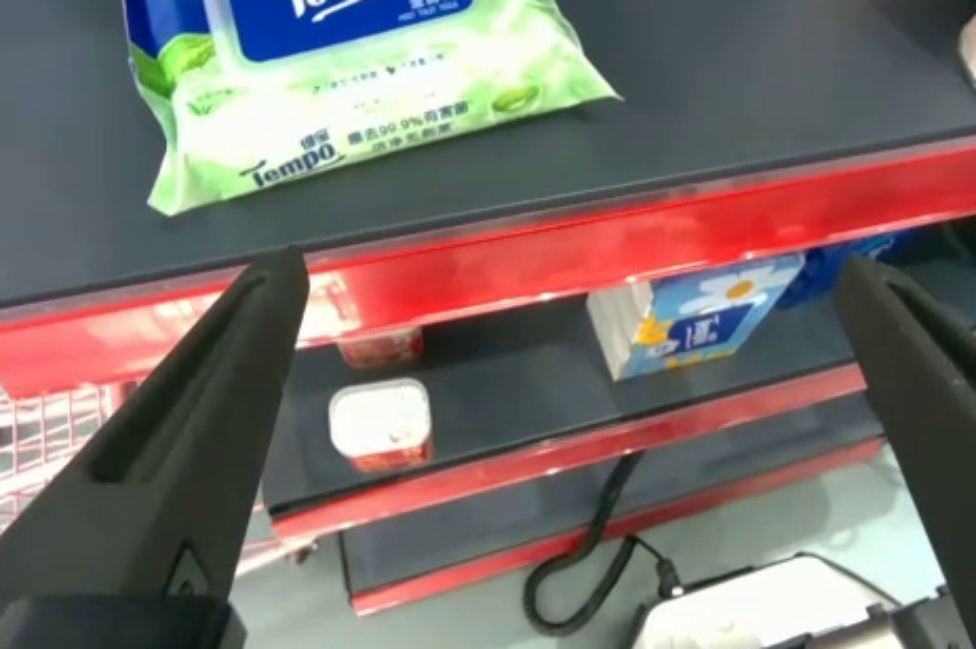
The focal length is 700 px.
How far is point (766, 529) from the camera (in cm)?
119.3
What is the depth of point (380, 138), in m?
0.292
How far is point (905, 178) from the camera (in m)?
0.344
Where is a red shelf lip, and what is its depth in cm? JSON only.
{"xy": [494, 264], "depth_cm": 31.1}
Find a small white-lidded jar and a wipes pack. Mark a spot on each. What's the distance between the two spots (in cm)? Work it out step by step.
Small white-lidded jar: at (382, 409), depth ~ 61.1 cm
Wipes pack: at (344, 47), depth ~ 27.8 cm
Offset across the image ~ 20.3 cm
Depth offset = 61.1 - 27.8 = 33.3 cm
Straight-line distance = sqrt(offset across the image**2 + depth offset**2) = sqrt(20.3**2 + 33.3**2) = 39.0 cm
